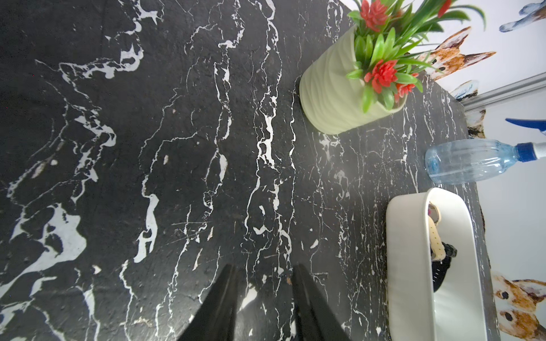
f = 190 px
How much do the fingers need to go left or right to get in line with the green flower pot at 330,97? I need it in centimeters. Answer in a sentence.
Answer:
I need to move sideways to line up with the green flower pot at 330,97, and the move is 7.2 centimeters right.
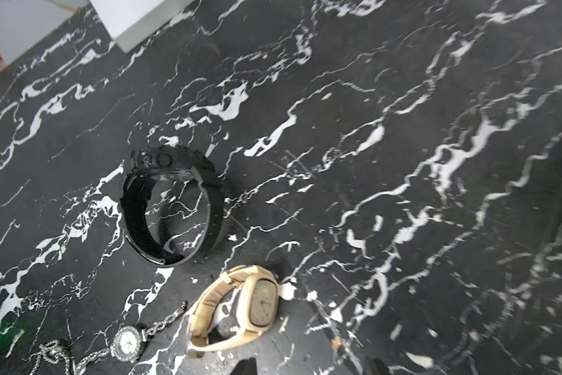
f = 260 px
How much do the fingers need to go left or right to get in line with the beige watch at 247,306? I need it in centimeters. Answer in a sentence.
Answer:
I need to move sideways to line up with the beige watch at 247,306, and the move is 4.4 centimeters left.
